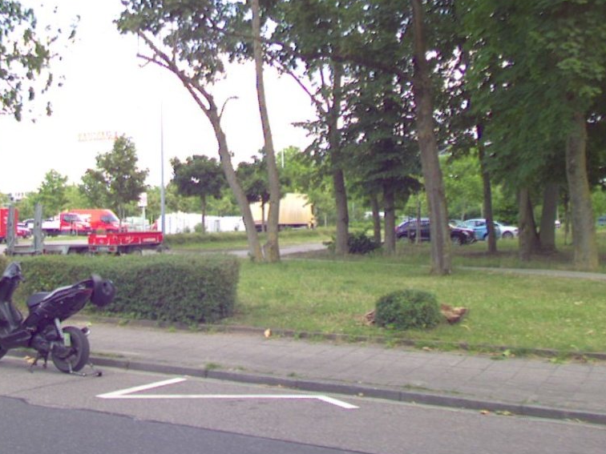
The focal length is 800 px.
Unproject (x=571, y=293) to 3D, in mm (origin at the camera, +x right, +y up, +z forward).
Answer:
(4572, -1110, 15295)

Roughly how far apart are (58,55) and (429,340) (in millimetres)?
21471

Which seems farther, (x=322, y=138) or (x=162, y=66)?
(x=322, y=138)

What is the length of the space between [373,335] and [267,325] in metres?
1.45

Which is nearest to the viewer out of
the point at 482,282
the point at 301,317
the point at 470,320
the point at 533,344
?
the point at 533,344

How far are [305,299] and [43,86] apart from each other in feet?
44.9

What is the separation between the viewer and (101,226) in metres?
72.8

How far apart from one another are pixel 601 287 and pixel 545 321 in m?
5.49

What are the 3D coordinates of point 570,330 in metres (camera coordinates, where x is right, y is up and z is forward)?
(3.05, -1.17, 10.26)

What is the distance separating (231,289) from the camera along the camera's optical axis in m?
10.9

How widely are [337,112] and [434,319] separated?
1965 centimetres

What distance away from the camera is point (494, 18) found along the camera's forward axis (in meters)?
19.9

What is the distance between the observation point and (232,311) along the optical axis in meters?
11.0

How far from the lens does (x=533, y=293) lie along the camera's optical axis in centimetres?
1524

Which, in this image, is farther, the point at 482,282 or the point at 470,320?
the point at 482,282

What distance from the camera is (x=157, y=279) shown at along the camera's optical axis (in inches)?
435

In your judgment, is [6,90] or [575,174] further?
[6,90]

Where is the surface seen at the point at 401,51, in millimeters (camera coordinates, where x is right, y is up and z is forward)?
(2102, 3795, 18425)

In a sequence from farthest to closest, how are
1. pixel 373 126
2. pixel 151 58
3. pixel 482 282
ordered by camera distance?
pixel 373 126 → pixel 151 58 → pixel 482 282

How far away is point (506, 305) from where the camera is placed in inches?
510

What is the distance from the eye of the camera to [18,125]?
26282 millimetres

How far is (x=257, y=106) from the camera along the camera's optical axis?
25.9m

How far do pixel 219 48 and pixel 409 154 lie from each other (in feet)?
27.7
